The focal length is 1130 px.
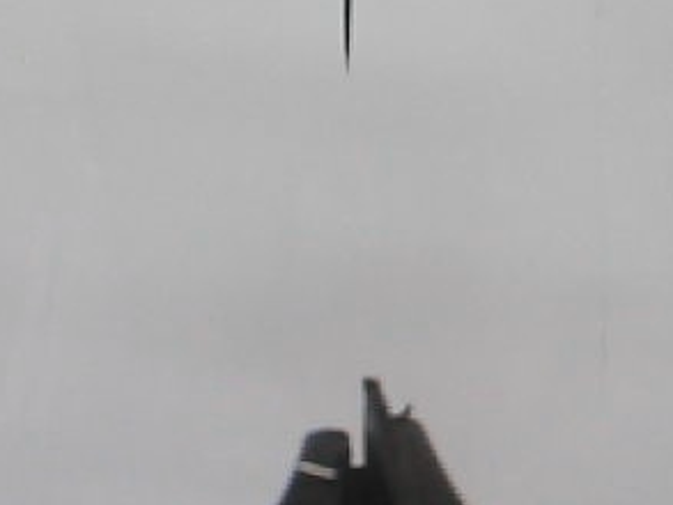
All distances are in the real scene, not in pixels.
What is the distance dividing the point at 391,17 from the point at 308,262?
3.53 inches

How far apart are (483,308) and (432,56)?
89 mm

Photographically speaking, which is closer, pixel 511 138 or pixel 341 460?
pixel 341 460

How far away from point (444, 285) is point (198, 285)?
8.7 cm

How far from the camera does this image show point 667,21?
371mm

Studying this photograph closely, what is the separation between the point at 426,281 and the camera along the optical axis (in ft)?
1.295

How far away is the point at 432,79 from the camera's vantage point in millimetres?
381

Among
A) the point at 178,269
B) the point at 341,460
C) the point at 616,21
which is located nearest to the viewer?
the point at 341,460

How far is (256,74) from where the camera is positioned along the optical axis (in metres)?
0.386

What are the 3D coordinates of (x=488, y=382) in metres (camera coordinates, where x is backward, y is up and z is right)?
(-0.401, -0.046, 0.054)

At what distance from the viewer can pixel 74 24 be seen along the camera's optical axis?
38.8cm

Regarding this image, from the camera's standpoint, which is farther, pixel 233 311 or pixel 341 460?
pixel 233 311

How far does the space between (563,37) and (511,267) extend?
0.080m

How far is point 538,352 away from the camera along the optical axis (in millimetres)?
397

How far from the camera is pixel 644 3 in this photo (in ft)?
1.217

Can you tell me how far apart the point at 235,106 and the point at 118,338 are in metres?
0.095

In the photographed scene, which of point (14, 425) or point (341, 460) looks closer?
point (341, 460)

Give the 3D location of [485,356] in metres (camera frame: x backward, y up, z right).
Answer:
(-0.399, -0.037, 0.053)

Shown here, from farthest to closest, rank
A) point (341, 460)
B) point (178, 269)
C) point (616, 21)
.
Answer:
point (178, 269)
point (616, 21)
point (341, 460)

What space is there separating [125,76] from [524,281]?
0.155m

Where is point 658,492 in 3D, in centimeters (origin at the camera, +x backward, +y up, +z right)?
(-40.5, -8.5, 11.4)

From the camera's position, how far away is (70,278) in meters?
0.406

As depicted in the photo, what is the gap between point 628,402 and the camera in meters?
0.399
